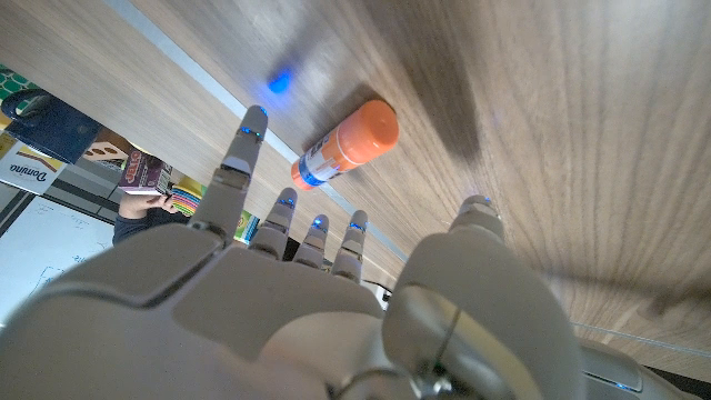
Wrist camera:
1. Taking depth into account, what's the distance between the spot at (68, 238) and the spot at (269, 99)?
172.4 centimeters
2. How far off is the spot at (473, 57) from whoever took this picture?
10.2 centimeters
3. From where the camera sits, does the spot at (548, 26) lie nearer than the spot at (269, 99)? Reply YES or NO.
YES
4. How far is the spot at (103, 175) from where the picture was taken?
138.7 centimeters
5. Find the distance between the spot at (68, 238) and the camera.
122.2 centimeters
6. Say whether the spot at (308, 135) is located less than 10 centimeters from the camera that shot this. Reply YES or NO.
NO
